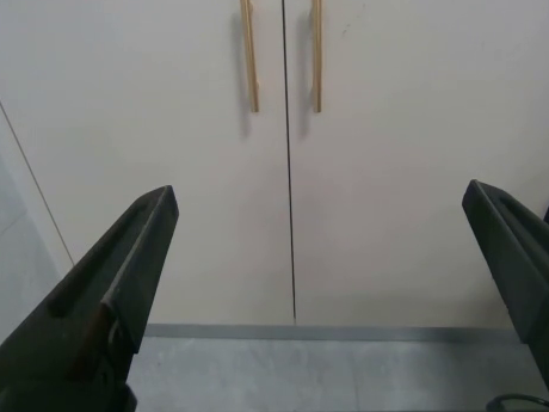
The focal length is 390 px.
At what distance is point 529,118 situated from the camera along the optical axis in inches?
20.13

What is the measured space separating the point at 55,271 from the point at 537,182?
850mm

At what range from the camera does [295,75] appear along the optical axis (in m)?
0.503

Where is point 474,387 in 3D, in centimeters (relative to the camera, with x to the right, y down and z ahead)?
(42.2, 38.3, 78.3)

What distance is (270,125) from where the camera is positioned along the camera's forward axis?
54.8 cm

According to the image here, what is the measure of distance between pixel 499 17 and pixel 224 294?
2.042 feet

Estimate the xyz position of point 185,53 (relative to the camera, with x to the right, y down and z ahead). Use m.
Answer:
(-0.111, -0.193, 0.500)

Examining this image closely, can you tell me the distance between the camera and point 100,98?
54.7cm

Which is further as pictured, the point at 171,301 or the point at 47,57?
the point at 171,301

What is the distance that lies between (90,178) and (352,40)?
0.445m

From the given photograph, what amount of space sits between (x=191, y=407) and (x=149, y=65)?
2.177ft

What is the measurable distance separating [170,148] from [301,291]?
362 millimetres

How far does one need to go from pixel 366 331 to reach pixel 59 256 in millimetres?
652

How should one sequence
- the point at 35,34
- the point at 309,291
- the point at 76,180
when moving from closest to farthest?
the point at 35,34, the point at 76,180, the point at 309,291

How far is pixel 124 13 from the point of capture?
1.576 ft

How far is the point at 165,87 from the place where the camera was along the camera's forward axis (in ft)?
1.738

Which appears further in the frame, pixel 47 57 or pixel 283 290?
pixel 283 290

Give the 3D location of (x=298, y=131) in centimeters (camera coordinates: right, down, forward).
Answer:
(3.6, -10.4, 54.9)

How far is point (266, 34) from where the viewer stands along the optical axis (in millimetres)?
477

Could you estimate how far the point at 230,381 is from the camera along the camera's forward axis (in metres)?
0.840

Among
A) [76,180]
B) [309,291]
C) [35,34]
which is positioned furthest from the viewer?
[309,291]

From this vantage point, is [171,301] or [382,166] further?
[171,301]

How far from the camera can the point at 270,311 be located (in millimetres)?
785
